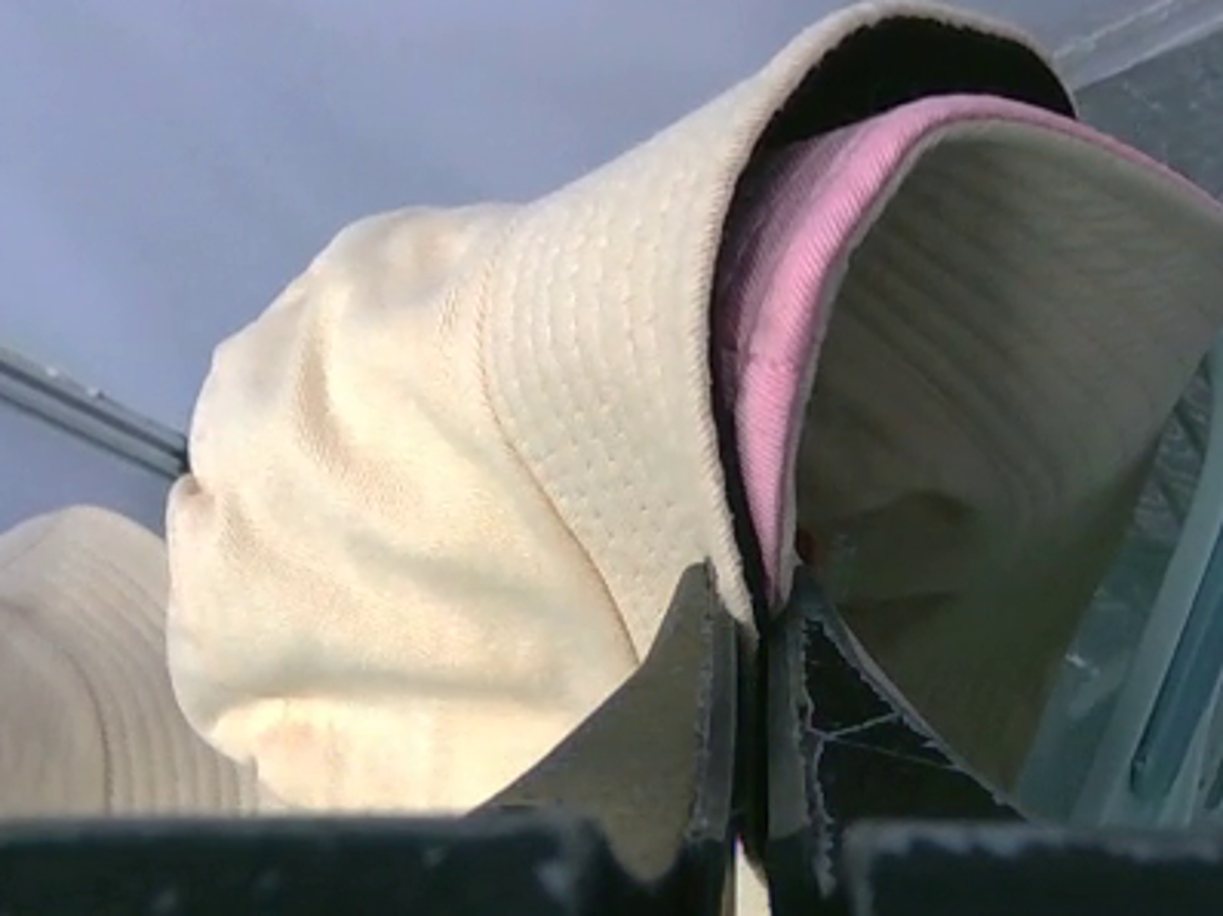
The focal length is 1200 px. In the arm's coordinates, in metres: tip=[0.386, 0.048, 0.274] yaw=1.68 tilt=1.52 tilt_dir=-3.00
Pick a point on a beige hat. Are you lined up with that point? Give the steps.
Beige hat: at (13, 699)
Spot straight below the gripper: (759, 600)
Gap right in the picture ≈ -0.341 m
Gap up in the picture ≈ 0.095 m (as if seen from straight overhead; perspective puts the point's pixel below the landing spot)
Picture right, in the arm's axes = (cos(yaw), sin(yaw)) = (cos(1.68), sin(1.68)) = (-0.109, 0.994)
Picture up, in the arm's axes = (-sin(yaw), cos(yaw)) = (-0.994, -0.109)
Move = gap right * picture right + gap up * picture up = -0.341 * (-0.109, 0.994) + 0.095 * (-0.994, -0.109) = (-0.057, -0.349) m
Target = tip + move = (0.386, 0.048) + (-0.057, -0.349) = (0.329, -0.301) m
Distance to move = sqrt((-0.057)^2 + (-0.349)^2) = 0.354 m
Lined up (within 0.02 m)? 0.354 >= 0.02, so no
